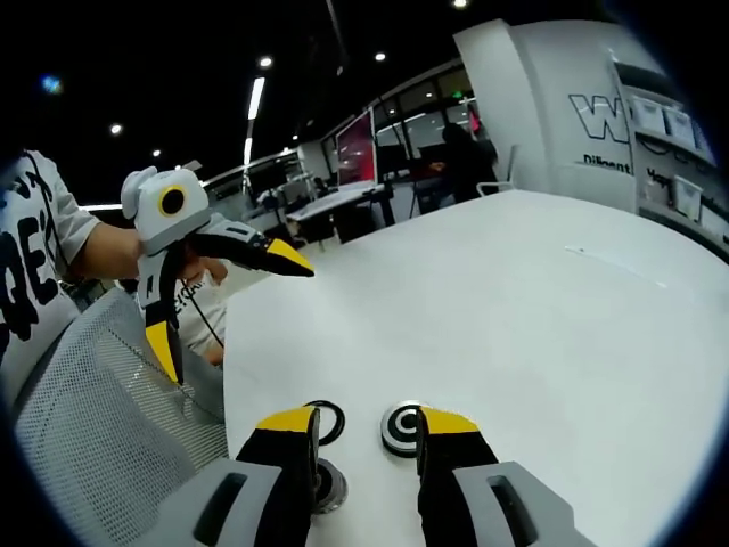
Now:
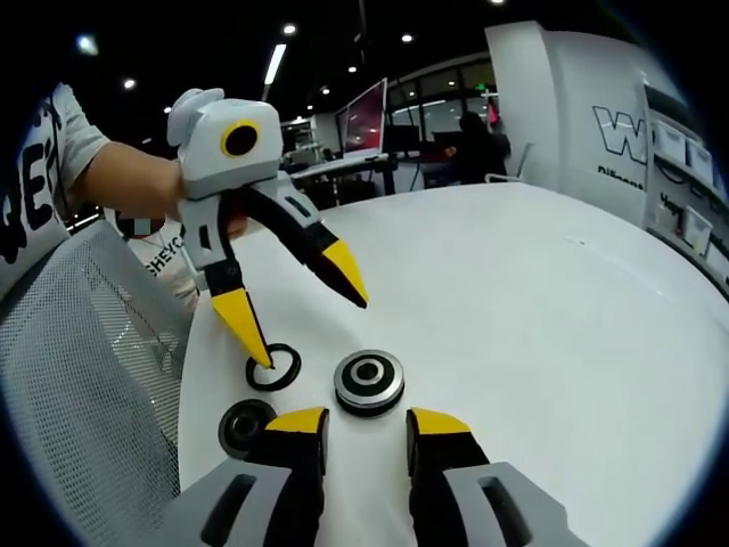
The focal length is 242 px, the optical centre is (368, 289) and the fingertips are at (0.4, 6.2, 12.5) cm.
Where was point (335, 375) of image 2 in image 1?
[381, 422]
